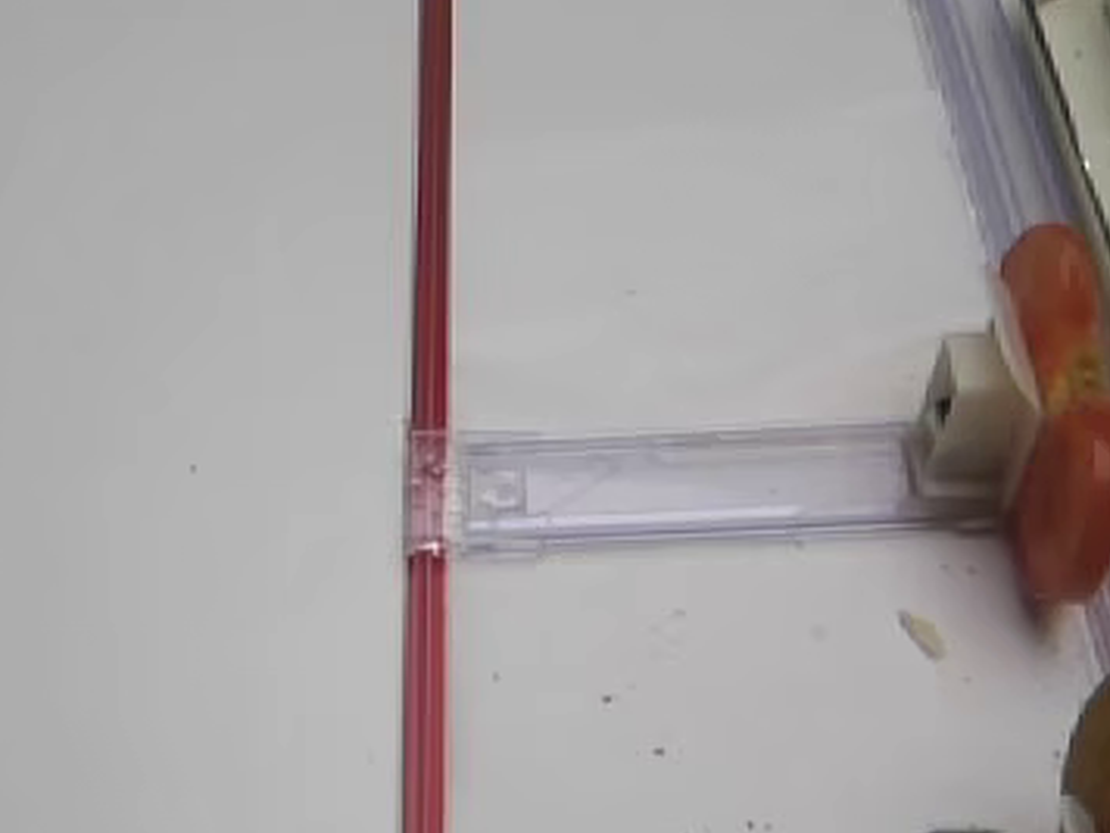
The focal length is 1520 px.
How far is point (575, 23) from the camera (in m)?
0.510
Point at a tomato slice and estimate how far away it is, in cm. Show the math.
Location: (1071, 500)
Endpoints: (1048, 602), (1091, 398)
Size in the image = sqrt((1091 - 1048)^2 + (602 - 398)^2) = 208 px
True size: about 4.7 cm
Depth = focal length * true size / size in the image = 1520 * 4.7 / 208 = 34.3 cm
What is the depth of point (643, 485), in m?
0.405
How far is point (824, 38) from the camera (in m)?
0.495
